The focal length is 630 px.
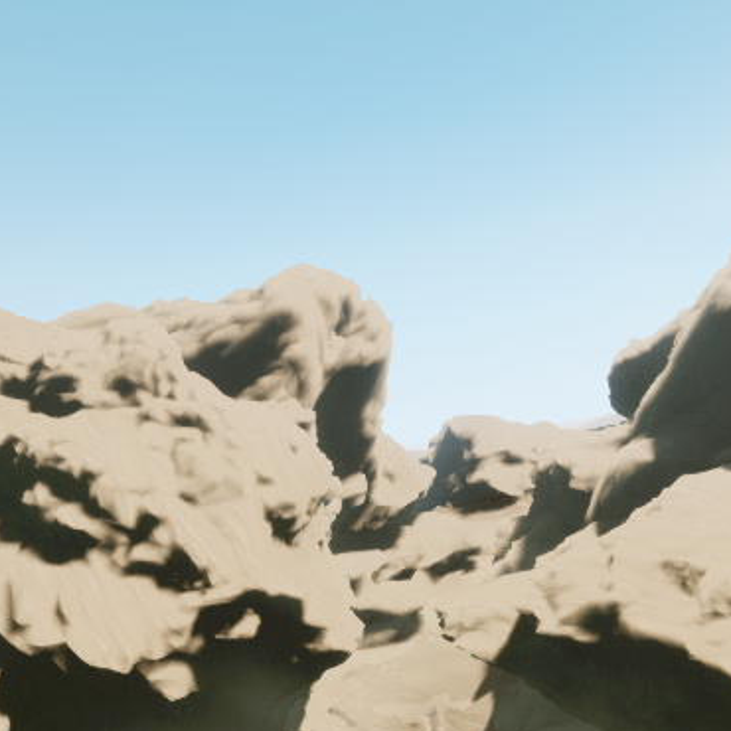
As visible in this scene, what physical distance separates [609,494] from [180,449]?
42.8 m

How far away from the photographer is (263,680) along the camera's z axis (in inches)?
1661

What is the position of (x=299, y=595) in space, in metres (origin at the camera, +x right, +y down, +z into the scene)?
(-3.95, 15.10, 42.60)

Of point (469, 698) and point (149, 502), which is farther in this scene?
point (469, 698)

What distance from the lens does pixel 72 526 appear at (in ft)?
155

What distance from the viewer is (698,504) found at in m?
45.4

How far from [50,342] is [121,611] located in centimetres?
3280

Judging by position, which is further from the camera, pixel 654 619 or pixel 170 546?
pixel 170 546

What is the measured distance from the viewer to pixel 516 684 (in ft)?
205

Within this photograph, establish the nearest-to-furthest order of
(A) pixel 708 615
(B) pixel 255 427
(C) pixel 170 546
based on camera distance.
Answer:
(A) pixel 708 615
(C) pixel 170 546
(B) pixel 255 427

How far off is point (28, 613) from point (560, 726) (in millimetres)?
39804

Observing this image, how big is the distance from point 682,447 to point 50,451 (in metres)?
57.5

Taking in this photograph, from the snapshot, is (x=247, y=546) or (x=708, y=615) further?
(x=247, y=546)

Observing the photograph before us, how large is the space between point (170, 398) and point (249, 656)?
25.4 metres

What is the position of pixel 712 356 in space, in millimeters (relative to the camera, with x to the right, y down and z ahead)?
(38163, -878, 64133)

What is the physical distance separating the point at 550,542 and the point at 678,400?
23.5 metres

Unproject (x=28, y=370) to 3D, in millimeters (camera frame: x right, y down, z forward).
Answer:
(-29095, 512, 61943)

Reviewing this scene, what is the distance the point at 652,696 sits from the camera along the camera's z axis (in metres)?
34.6

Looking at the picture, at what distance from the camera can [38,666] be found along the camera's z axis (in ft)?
137

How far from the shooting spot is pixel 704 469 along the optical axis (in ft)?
193

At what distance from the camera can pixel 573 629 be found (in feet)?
127

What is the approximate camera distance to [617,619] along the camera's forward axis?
123 feet

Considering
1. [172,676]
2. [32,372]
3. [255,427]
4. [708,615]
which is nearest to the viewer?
[708,615]
